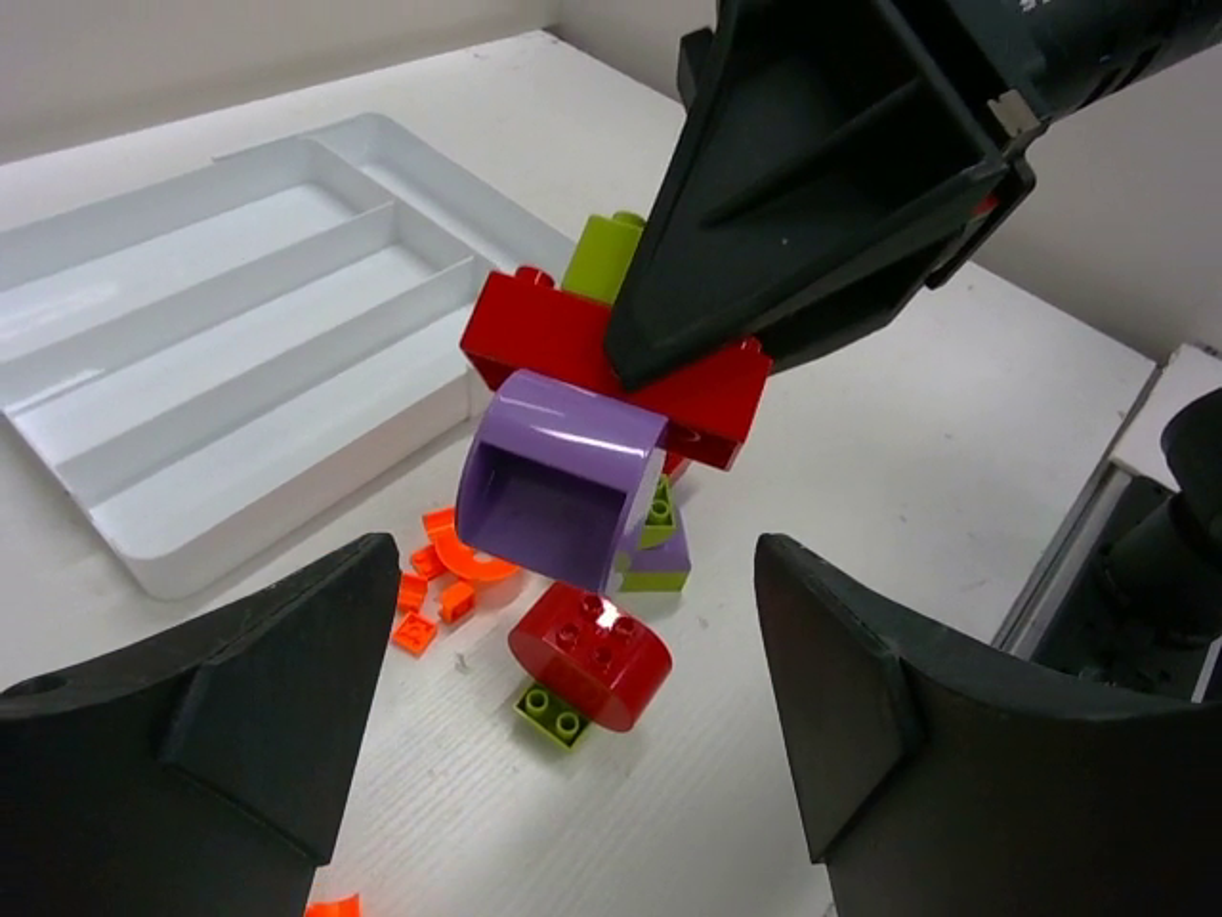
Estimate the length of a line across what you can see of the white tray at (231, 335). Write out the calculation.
Real size ~ 31.5 cm
Opposite edges: (36, 453), (471, 176)
Size in the image = sqrt((471 - 36)**2 + (453 - 176)**2) = 516 px
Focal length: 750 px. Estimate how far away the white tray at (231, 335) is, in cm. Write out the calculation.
Depth = focal length * real size / size in the image = 750 * 31.5 / 516 = 45.8 cm
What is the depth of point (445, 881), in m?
0.284
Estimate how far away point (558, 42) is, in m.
0.807
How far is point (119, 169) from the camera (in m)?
0.538
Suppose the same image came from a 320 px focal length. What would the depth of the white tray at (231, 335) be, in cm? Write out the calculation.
Depth = focal length * real size / size in the image = 320 * 31.5 / 516 = 19.5 cm
